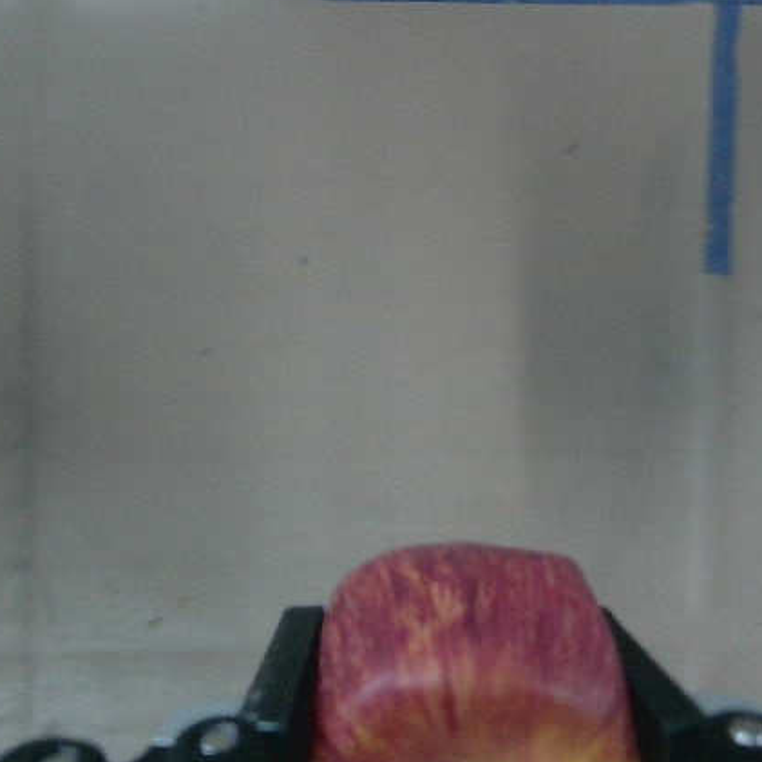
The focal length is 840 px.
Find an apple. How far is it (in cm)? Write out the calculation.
Pixel: (471, 668)
Opposite edges: (319, 662), (619, 662)
Span in the image = 619 - 319 = 300 px
True span ≈ 4.6 cm
Distance from the camera = focal length * true span / span in the image = 840 * 4.6 / 300 = 12.9 cm
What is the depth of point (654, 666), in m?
0.130
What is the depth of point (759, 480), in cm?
31.4
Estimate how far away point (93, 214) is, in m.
0.301
